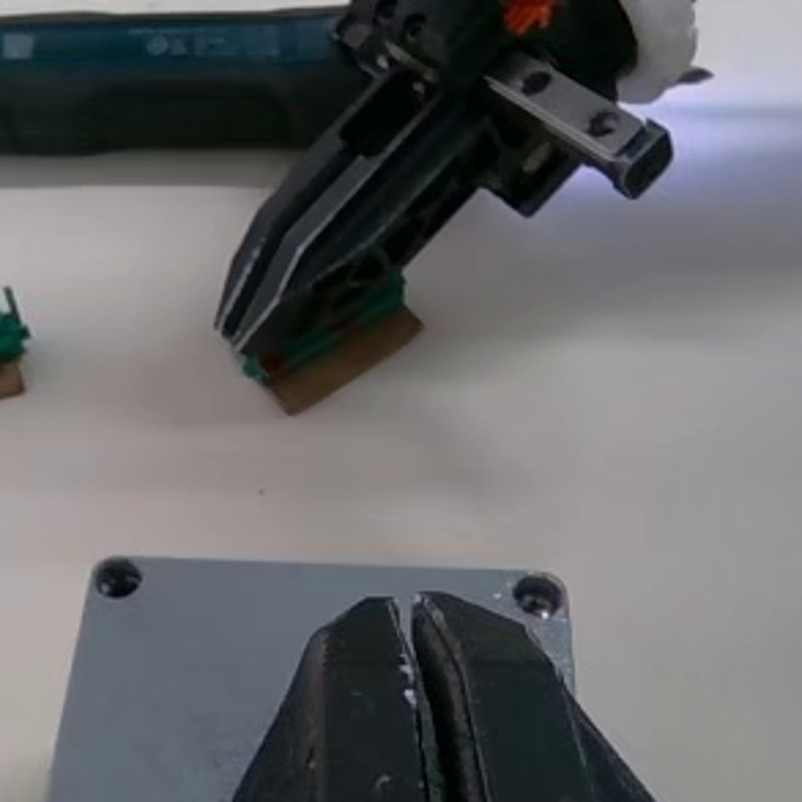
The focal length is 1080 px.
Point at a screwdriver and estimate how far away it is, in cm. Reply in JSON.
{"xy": [124, 83], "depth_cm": 31.5}
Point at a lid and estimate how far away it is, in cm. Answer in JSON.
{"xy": [179, 743], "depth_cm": 15.4}
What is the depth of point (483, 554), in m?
0.236
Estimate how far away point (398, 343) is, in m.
0.272
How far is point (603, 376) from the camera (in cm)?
26.3
